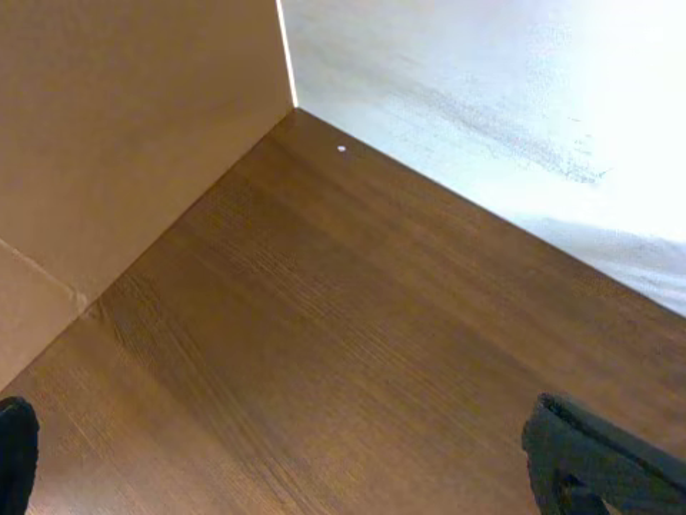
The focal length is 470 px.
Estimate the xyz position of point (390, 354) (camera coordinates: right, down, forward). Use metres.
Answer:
(0.053, 0.110, 0.535)

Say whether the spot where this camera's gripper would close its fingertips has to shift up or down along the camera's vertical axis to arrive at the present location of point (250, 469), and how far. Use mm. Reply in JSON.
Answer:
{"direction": "down", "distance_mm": 190}

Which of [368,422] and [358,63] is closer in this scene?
[368,422]

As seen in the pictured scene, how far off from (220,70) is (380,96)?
20.1cm

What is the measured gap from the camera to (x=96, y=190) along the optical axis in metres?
0.495

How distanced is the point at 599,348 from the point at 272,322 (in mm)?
366

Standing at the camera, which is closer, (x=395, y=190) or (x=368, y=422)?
(x=368, y=422)

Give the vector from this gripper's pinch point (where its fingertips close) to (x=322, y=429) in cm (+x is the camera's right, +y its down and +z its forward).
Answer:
(-1.3, 15.1, 40.4)

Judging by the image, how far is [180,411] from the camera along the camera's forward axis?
51.2 cm

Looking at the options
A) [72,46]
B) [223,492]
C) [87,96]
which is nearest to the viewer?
[72,46]

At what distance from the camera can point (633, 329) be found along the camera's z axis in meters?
0.538

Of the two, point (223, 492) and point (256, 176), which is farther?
point (256, 176)

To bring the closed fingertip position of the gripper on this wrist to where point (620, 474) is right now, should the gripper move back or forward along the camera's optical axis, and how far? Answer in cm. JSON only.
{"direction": "back", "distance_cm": 1.9}

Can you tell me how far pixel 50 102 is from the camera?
1.318ft

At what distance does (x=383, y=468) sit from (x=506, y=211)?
341 mm

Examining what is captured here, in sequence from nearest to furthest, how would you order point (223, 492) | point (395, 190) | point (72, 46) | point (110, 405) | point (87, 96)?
1. point (72, 46)
2. point (87, 96)
3. point (223, 492)
4. point (110, 405)
5. point (395, 190)

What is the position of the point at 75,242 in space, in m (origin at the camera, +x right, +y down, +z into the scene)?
(-0.308, -0.017, 0.507)

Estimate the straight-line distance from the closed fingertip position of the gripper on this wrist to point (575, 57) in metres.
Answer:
0.417

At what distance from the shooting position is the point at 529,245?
23.33 inches

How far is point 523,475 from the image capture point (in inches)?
18.62

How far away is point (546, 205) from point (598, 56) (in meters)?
0.190

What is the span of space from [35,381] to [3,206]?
24.1 centimetres

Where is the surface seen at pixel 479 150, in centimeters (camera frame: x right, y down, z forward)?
(15.5, -12.2, 55.0)

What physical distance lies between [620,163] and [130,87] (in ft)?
1.589

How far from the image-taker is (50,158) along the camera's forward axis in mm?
429

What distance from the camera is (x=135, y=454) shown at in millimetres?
492

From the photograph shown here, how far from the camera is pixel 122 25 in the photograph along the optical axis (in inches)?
16.63
